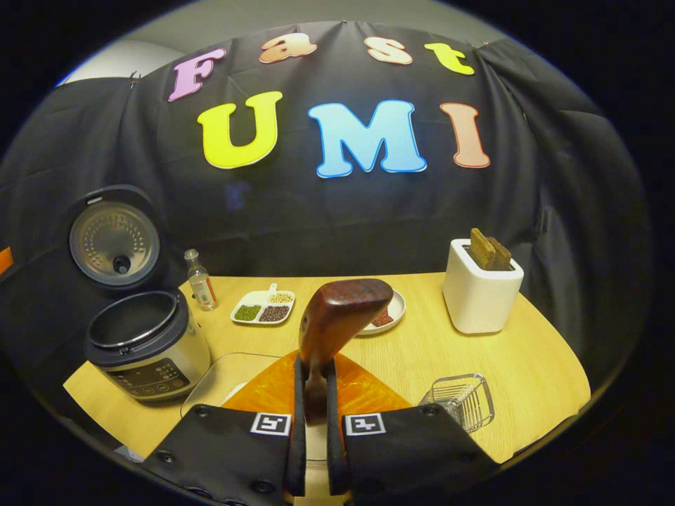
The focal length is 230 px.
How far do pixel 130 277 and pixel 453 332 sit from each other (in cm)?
69.9

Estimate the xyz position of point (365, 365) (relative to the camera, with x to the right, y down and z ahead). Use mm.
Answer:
(57, 237, 370)

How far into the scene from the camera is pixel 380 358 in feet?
1.267

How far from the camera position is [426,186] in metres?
0.740

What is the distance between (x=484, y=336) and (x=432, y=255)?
0.483 m

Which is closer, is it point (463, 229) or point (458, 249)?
point (458, 249)

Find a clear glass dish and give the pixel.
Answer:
(219,376)

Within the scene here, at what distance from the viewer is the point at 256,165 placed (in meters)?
0.716

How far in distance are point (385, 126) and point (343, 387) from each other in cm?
84.4

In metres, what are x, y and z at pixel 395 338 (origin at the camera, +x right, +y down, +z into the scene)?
(0.127, 0.203, 0.437)

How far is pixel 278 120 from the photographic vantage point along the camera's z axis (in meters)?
0.663

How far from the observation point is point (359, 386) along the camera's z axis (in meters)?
0.093

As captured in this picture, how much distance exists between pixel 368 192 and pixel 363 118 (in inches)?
12.57

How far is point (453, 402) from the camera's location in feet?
0.801

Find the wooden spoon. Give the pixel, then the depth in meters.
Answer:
(337,316), 0.076 meters

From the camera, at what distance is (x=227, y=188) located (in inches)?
29.01

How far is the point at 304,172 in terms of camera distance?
73.1cm

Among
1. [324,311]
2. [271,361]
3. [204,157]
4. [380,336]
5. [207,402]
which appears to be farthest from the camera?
[204,157]

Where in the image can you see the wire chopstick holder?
[460,399]

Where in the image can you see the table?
(532,365)

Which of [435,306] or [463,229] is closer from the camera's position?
[435,306]
